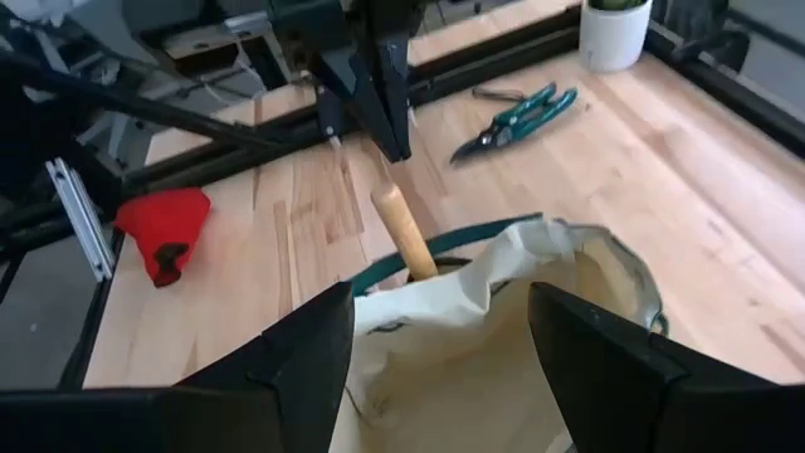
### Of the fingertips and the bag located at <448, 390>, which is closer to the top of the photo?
The fingertips.

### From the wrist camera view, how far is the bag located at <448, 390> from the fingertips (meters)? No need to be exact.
~0.23 m.

